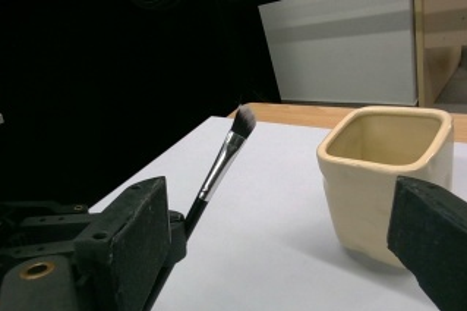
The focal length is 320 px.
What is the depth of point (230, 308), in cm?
28.4
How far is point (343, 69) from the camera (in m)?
1.548
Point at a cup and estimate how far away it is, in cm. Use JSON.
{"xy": [388, 143], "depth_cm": 27.5}
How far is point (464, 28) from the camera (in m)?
1.176
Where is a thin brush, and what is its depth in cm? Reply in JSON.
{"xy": [243, 123], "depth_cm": 16.1}
